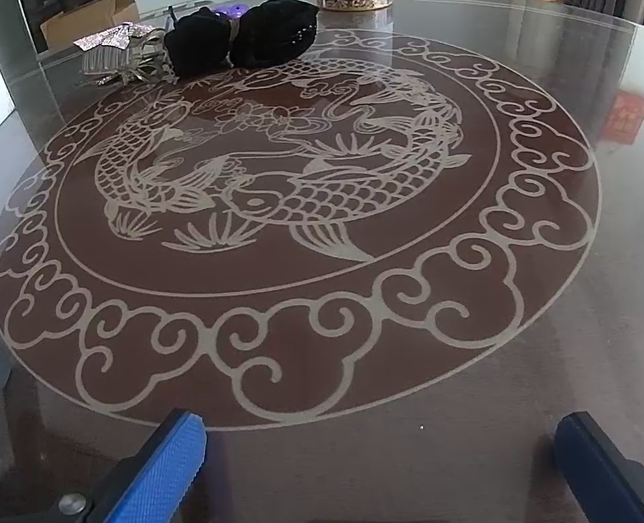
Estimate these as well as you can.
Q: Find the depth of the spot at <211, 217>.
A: 17.8 cm.
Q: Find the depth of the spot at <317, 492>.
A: 10.1 cm.
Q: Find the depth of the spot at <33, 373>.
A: 13.5 cm.
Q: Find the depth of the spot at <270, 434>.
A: 11.4 cm.
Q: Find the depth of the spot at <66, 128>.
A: 27.6 cm.
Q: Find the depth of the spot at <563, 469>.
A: 8.9 cm.
